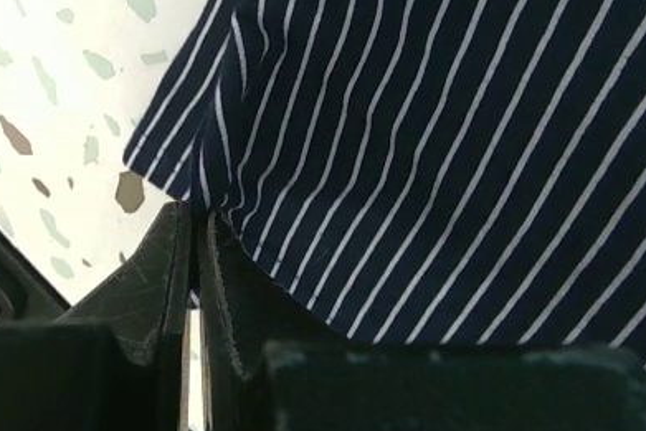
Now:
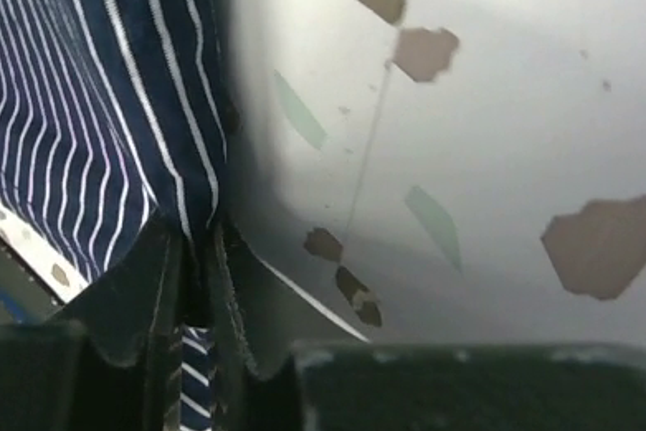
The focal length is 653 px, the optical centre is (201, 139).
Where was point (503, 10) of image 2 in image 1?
out of view
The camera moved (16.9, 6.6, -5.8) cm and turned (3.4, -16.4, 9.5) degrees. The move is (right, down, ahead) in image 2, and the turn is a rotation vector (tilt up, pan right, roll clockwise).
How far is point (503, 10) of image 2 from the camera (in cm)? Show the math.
Match in image 1: out of view, so can't triangulate
Depth by eye ≈ 7.7 cm
